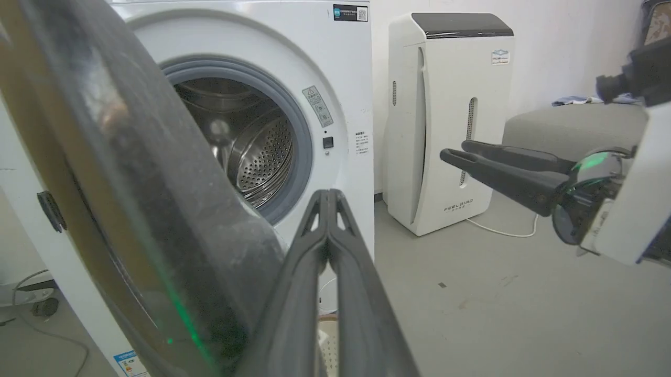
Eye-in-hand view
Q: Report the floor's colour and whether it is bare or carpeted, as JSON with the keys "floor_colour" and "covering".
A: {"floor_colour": "grey", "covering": "bare"}
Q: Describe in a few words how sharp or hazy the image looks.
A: Slightly hazy and soft
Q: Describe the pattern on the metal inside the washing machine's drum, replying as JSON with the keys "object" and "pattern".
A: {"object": "washing machine drum", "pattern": "small perforated holes"}
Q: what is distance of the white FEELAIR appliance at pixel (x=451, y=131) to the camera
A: 0.817 m
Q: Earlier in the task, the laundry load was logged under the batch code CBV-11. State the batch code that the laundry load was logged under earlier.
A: The laundry load was logged under batch code CBV-11.
